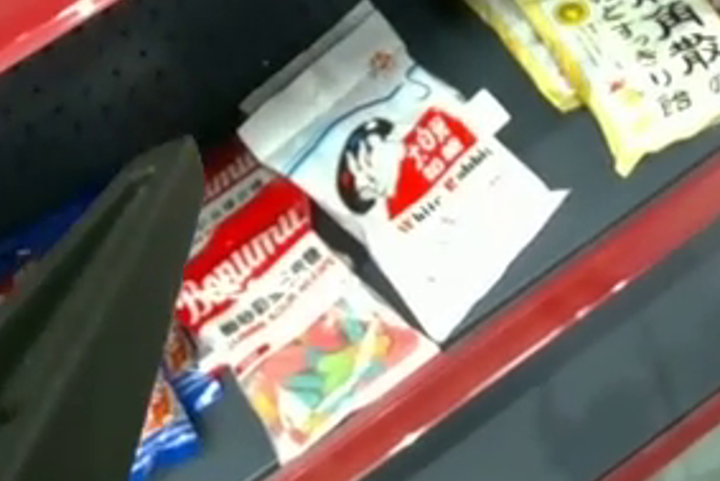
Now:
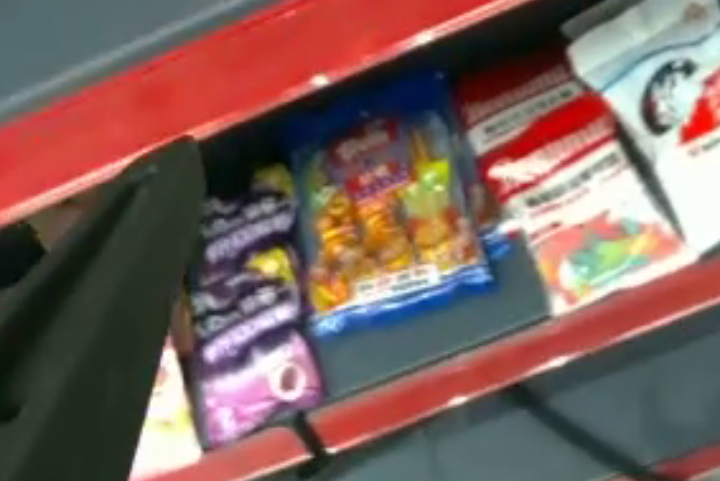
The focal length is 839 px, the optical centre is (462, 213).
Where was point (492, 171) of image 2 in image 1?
[177, 299]
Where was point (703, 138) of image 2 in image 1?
[414, 206]
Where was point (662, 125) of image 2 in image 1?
[365, 201]
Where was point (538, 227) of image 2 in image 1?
[242, 357]
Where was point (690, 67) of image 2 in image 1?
[386, 126]
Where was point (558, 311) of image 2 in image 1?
[287, 456]
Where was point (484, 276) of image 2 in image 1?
[184, 435]
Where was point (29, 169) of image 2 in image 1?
out of view
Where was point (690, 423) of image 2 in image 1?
out of view
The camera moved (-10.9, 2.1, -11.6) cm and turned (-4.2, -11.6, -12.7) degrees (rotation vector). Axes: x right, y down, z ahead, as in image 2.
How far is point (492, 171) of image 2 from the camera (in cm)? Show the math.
In image 1: (177, 299)
Lens distortion: small
Corrected for the turn = (177, 299) rotated by (4.2, 11.6, 12.7) degrees = (351, 192)
Disparity in x = 351 - 492 = -141 px
Pixels from centre = 351 - 462 = -111 px
Depth = (focal length × move right - pixels from centre × move ahead) / disparity = (839 × (-10.9) - (-111) × (-11.6)) / (-141) = (-9145.1 - 1287.6) / (-141) = -10432.7 / (-141) = 74.0 cm
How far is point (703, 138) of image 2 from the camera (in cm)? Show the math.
In image 1: (414, 206)
Lens distortion: small
Corrected for the turn = (414, 206) rotated by (4.2, 11.6, 12.7) degrees = (593, 153)
Disparity in x = 593 - 703 = -110 px
Pixels from centre = 593 - 462 = 131 px
Depth = (focal length × move right - pixels from centre × move ahead) / disparity = (839 × (-10.9) - 131 × (-11.6)) / (-110) = (-9145.1 - (-1519.6)) / (-110) = -7625.5 / (-110) = 69.3 cm
